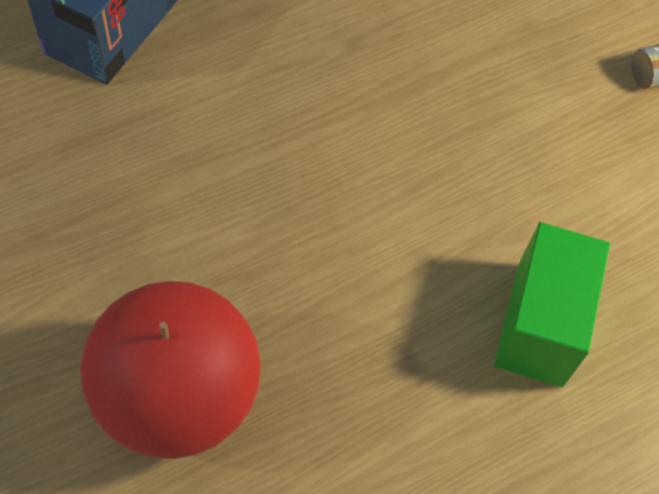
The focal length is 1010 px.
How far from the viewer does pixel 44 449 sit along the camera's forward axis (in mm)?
410

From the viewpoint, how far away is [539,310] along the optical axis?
0.408 meters

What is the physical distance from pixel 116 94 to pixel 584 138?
0.763ft

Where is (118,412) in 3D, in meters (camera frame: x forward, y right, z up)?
(0.368, -0.077, -0.060)

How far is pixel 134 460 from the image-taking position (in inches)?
16.15

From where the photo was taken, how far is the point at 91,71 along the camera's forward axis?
0.494 metres

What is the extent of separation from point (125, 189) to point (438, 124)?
155 mm

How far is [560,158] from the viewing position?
495mm

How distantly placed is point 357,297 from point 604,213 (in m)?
0.129

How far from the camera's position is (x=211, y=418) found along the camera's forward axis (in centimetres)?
37.1

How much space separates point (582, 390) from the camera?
0.437 meters

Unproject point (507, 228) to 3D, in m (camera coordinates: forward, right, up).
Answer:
(0.474, 0.084, 0.009)

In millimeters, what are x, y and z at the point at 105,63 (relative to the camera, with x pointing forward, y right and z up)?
(485, -107, 88)

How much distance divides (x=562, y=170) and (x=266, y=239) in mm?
149

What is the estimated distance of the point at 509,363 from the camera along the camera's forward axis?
0.431 m

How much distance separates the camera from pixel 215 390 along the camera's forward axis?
36.9 centimetres
